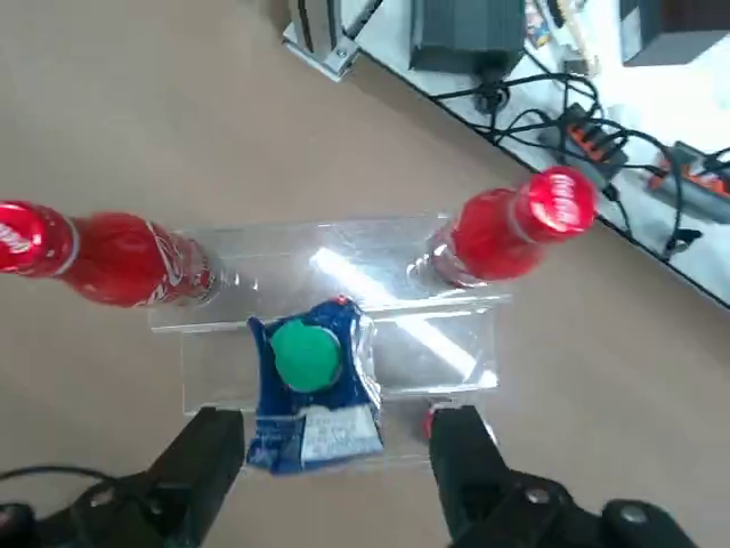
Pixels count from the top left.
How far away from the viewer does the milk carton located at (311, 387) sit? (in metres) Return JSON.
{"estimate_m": 0.214}
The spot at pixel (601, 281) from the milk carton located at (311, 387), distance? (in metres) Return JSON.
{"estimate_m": 0.419}
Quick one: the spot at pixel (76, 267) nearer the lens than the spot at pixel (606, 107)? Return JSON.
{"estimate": true}
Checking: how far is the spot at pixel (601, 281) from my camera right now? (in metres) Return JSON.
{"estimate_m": 0.506}
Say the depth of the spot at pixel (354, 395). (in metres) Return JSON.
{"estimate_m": 0.212}
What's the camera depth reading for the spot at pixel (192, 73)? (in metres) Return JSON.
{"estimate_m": 0.507}
